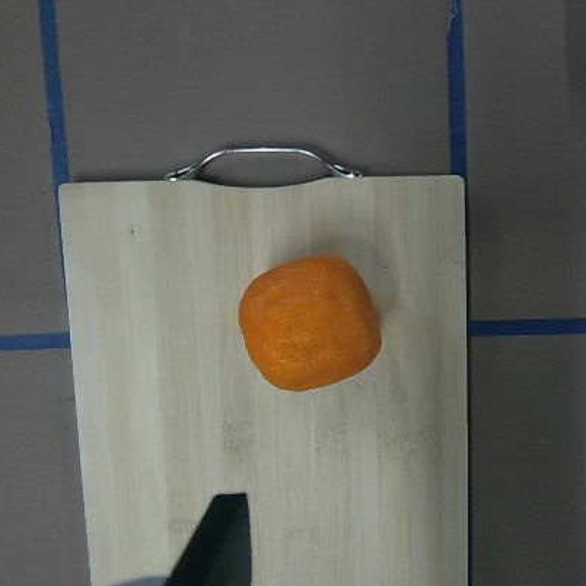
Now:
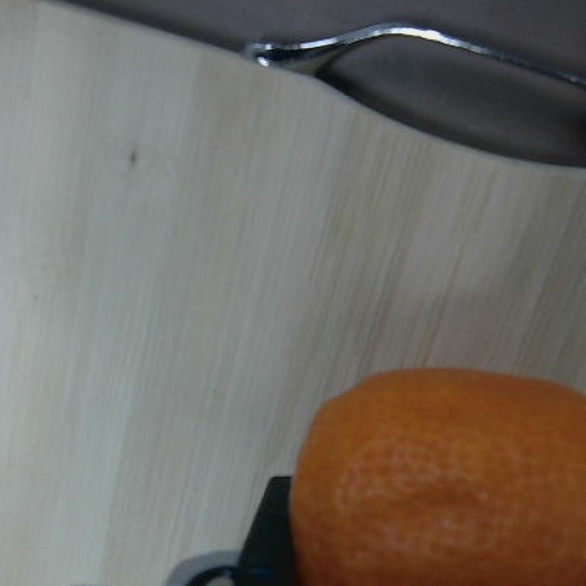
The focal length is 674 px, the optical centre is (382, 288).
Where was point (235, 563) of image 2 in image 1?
on the gripper
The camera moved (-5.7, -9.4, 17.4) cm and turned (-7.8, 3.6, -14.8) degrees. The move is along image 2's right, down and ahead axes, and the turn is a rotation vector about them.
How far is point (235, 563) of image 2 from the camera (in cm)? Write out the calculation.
In image 1: it moves with the camera, so can't triangulate
Depth by eye ≈ 11.9 cm
